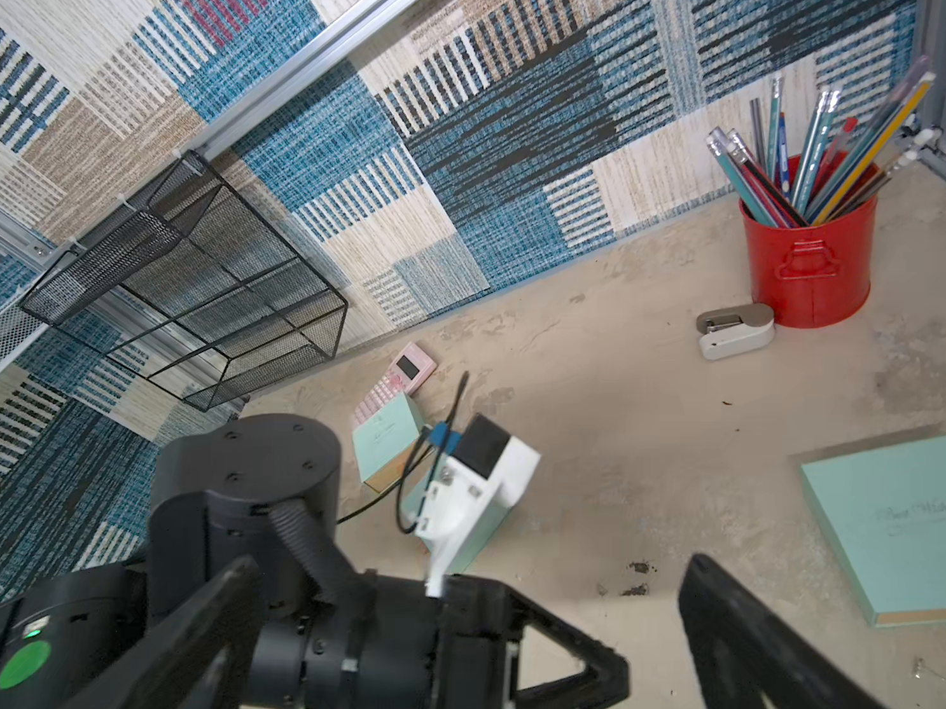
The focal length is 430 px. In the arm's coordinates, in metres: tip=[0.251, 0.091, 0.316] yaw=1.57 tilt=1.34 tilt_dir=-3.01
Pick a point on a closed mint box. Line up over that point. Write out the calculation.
Closed mint box: pixel (936, 528)
Going straight down, the gripper lands: below the image
Error right in the image: about 0.174 m
Error up in the image: about 0.091 m
Image right, in the arm's axes = (cos(yaw), sin(yaw)) = (cos(1.57), sin(1.57)) = (0.001, 1.000)
Image up, in the arm's axes = (-sin(yaw), cos(yaw)) = (-1.000, 0.001)
Move = error right * image right + error up * image up = 0.174 * (0.001, 1.000) + 0.091 * (-1.000, 0.001) = (-0.091, 0.174) m
Target = tip + move = (0.251, 0.091) + (-0.091, 0.174) = (0.160, 0.265) m
Length of the move = sqrt((-0.091)^2 + 0.174^2) = 0.196 m
Lined up before the move (within 0.02 m)? 0.196 >= 0.02, so no
